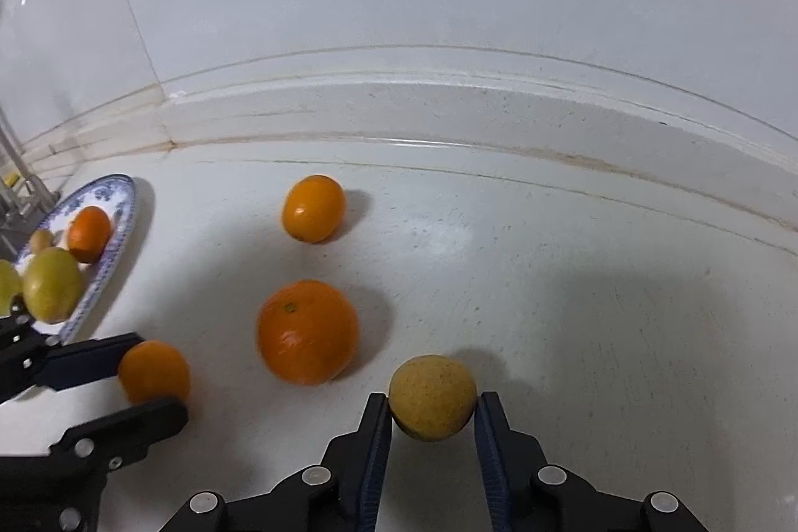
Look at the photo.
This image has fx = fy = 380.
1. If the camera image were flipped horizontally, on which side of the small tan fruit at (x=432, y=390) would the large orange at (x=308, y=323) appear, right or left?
Right
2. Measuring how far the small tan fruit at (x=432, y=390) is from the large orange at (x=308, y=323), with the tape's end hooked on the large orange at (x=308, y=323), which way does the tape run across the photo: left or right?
Right
